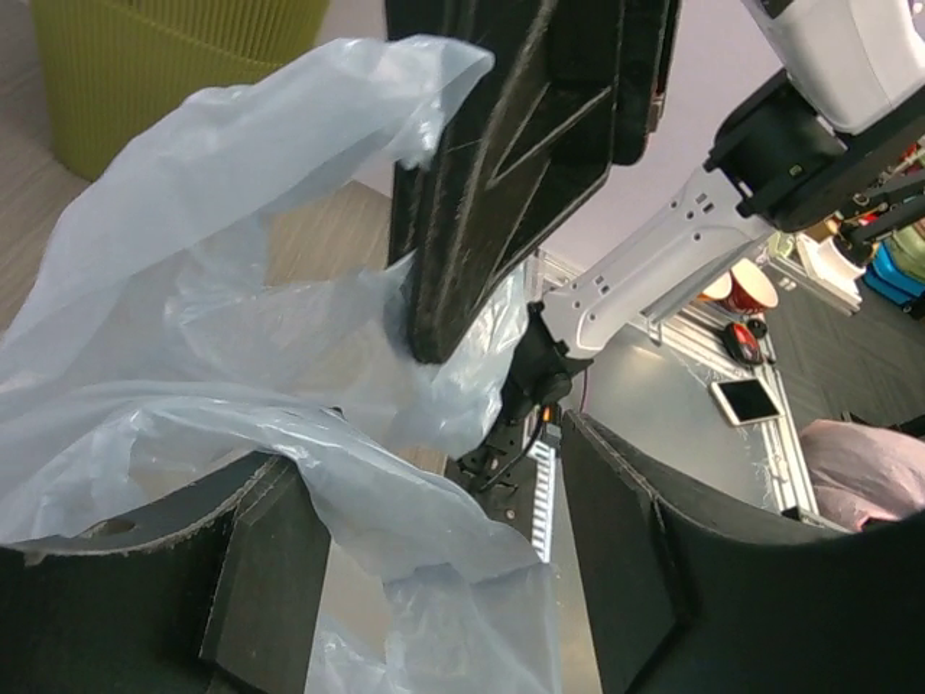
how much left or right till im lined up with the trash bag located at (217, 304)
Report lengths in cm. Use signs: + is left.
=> 4.5
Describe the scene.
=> A wrist camera looks past two black gripper fingers at a crumpled translucent plastic bag, with another black gripper reaching into it. A ribbed olive-green container stands at the upper left, and a white and black robot arm extends from the upper right. Behind them are a metallic tabletop with a phone and cups near its edge, a dark floor, and some pink fabric at the right.
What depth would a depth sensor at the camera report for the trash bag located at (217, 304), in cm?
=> 11.1
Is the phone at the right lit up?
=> No, its screen is dark.
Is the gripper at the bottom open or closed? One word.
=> Open
